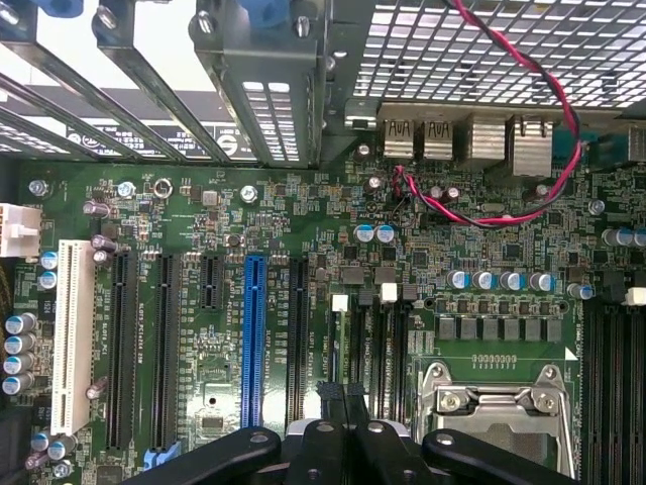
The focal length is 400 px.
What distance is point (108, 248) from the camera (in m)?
0.184

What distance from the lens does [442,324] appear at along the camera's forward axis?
18.9 centimetres

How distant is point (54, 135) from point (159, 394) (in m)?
0.121

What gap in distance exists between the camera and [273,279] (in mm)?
192

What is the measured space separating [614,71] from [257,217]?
14.8 cm

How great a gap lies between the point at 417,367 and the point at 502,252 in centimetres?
7.0

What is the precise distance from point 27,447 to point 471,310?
0.711 ft

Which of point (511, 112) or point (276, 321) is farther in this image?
point (276, 321)

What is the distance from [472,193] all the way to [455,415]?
107 mm

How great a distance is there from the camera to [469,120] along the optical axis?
170mm

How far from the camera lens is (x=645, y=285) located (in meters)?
0.190

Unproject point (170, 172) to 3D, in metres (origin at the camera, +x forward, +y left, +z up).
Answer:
(0.192, 0.074, 0.036)

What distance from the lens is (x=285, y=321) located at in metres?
0.191

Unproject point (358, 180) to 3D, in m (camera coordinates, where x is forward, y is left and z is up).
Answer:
(0.194, -0.018, 0.033)

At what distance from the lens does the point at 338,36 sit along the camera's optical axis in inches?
4.42

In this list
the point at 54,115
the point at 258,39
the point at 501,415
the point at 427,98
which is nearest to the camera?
the point at 258,39

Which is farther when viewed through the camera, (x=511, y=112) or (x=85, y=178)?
(x=85, y=178)

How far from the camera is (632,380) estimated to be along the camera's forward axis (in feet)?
0.634

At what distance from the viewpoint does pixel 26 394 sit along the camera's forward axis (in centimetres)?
18.6

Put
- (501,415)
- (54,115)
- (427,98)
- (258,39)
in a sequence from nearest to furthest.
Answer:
(258,39) < (54,115) < (427,98) < (501,415)

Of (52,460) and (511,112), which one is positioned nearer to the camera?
(511,112)

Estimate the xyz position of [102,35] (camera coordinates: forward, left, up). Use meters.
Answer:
(0.084, 0.047, 0.045)

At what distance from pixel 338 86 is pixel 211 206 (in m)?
0.085
